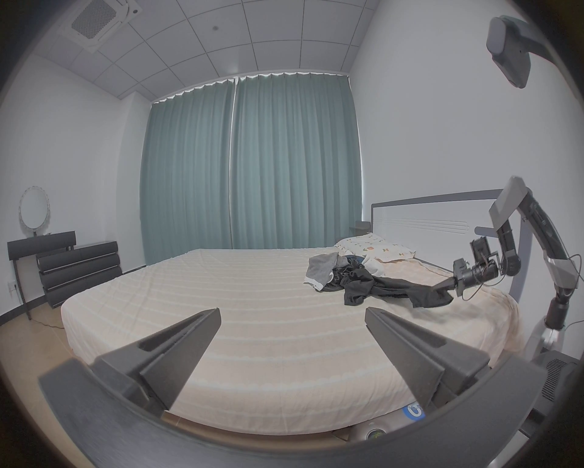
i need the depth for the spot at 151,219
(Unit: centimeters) 195.5 centimeters.
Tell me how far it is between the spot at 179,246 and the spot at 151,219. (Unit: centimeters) 66.6 centimeters.
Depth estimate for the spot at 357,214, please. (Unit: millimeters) 1976 millimeters.
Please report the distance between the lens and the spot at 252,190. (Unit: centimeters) 191.6 centimeters.
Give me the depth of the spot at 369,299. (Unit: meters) 0.570 meters.
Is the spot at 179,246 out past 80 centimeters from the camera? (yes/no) Yes.
